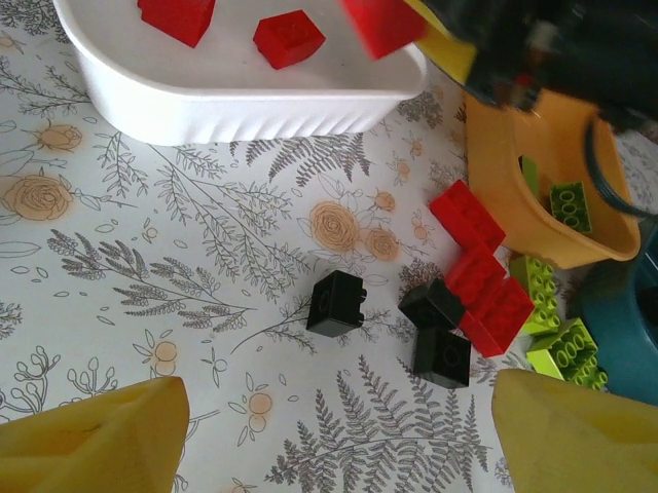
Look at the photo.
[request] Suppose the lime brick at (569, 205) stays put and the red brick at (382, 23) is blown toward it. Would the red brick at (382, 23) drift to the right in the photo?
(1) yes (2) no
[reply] (1)
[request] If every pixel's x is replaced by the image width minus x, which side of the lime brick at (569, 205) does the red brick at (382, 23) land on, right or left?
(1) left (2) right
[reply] (2)
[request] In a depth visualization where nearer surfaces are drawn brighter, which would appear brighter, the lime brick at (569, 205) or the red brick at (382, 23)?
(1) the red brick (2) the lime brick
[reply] (1)
